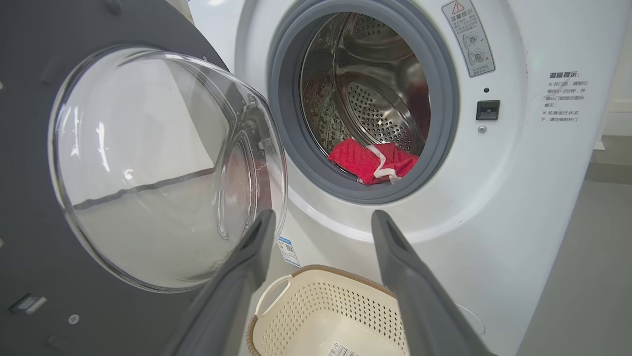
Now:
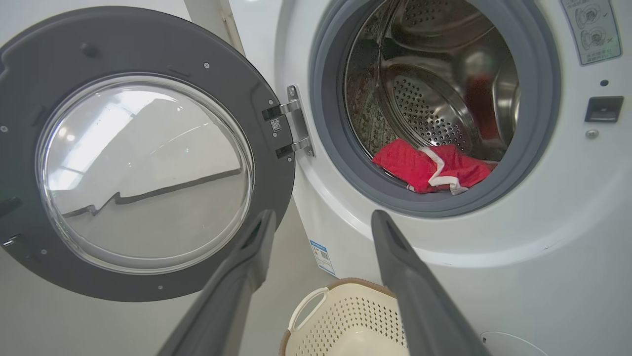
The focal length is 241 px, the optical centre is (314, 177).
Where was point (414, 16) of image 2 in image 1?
[362, 29]
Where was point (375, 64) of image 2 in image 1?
[330, 71]
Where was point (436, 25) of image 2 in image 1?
[381, 39]
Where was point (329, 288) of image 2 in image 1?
[292, 275]
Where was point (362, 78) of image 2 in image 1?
[319, 83]
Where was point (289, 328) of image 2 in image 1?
[256, 314]
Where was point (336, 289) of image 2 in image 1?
[300, 275]
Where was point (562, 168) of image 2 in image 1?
[465, 156]
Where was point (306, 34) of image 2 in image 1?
[264, 45]
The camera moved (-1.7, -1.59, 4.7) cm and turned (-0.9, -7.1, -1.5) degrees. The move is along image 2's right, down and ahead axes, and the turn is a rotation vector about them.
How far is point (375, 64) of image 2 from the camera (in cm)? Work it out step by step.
Same point in image 1: (330, 71)
Lens distortion: small
Without the rotation = (330, 71) rotated by (0.9, 7.1, 1.5) degrees = (364, 65)
Disparity in x = 364 - 375 = -11 px
Pixels from centre = 364 - 314 = 50 px
Depth = (focal length * move right - pixels from centre * move ahead) / disparity = (241 * (-1.7) - 50 * 4.7) / (-11) = (-409.7 - 235) / (-11) = -644.7 / (-11) = 58.6 cm
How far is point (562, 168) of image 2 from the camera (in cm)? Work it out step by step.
Same point in image 1: (465, 156)
Lens distortion: too large to triangulate
Depth ≈ 22.2 cm
